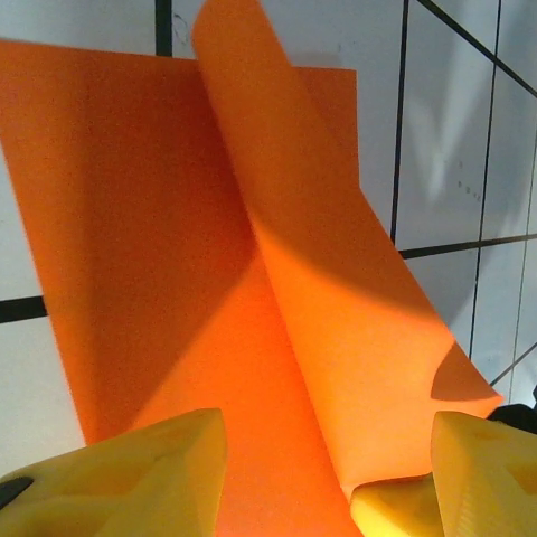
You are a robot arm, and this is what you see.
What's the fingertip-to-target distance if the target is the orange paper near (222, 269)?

Around 5 centimeters.

